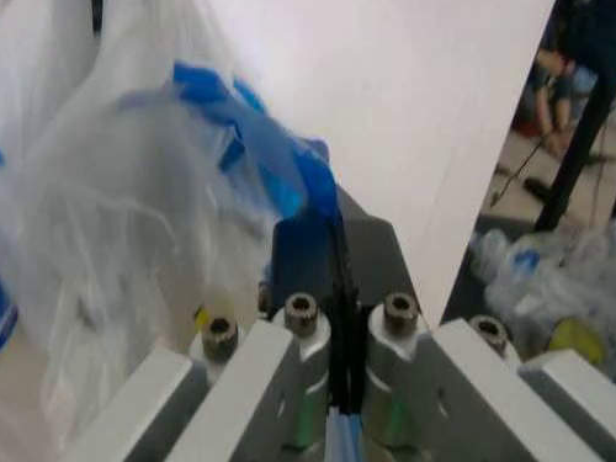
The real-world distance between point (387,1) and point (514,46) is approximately 9 inches.
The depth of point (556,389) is 3 inches.
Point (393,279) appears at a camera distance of 4 inches.
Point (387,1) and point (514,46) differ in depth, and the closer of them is point (387,1).
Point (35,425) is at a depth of 9 inches.
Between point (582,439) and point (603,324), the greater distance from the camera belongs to point (603,324).
